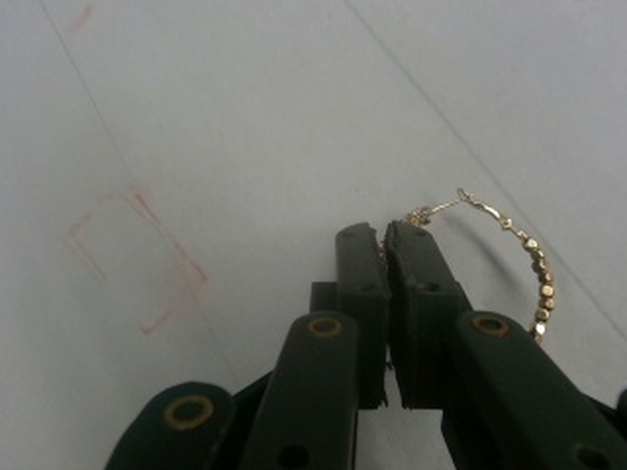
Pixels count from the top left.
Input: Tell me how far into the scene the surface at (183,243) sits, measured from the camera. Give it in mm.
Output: 132
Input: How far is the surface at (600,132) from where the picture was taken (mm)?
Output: 122
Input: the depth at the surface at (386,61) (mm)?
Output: 139
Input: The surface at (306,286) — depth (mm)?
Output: 123
